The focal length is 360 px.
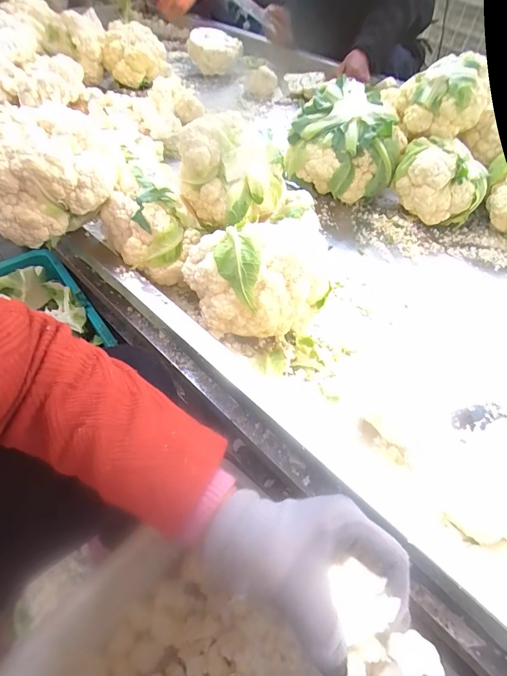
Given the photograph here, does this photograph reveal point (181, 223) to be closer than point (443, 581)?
No

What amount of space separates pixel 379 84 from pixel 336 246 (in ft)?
2.153

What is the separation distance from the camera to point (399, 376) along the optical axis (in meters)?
0.506

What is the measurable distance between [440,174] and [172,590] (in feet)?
2.785

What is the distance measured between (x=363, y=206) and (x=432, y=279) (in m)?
0.224

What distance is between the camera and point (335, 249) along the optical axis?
68.1 cm

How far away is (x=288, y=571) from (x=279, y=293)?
282 mm

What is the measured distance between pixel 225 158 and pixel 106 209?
17.2cm

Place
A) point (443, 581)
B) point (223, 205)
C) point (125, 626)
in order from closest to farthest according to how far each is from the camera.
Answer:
point (443, 581), point (223, 205), point (125, 626)

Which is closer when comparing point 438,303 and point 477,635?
point 477,635

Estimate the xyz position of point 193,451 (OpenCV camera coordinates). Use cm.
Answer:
(-4.3, 8.2, 25.9)

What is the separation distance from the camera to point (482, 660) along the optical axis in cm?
30.7

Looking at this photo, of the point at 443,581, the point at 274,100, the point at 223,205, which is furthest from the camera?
the point at 274,100

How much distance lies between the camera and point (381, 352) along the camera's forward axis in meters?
0.531

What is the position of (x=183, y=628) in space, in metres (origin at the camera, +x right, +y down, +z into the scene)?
(-0.112, 0.466, 0.578)

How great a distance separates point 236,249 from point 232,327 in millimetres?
101

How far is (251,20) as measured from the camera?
1563mm

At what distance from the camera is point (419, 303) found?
23.85 inches

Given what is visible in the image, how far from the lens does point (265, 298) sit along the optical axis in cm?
41.1

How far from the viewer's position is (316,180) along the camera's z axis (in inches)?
29.65

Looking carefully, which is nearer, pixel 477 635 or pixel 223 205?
pixel 477 635

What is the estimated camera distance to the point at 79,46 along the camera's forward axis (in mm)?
937

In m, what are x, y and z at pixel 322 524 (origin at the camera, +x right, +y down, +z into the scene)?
(0.043, 0.118, 0.228)
